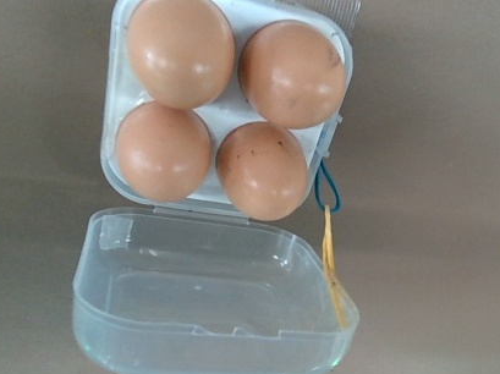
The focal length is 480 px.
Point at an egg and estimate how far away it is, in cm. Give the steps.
Location: (180, 33)
Opposite edges: (127, 48), (234, 48)
Span in the image = 234 − 127 = 107 px
Actual span ≈ 4.2 cm
Depth = focal length × actual span / span in the image = 480 × 4.2 / 107 = 18.8 cm
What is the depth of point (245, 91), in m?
0.21
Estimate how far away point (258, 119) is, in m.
0.23
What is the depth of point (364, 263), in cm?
33.6
